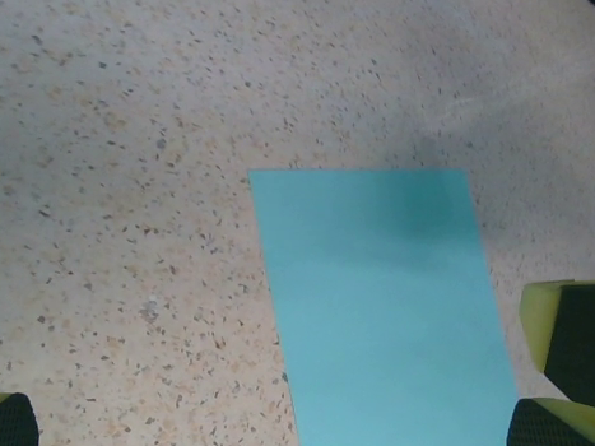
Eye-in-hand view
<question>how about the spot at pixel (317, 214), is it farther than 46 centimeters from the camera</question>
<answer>no</answer>
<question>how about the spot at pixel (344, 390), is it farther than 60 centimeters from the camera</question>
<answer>no</answer>
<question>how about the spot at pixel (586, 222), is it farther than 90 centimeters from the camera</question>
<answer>no</answer>
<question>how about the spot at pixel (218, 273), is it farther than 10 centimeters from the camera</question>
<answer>yes</answer>
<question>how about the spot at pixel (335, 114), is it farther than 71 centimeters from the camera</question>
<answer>no</answer>
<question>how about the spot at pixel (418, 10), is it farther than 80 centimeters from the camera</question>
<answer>no</answer>
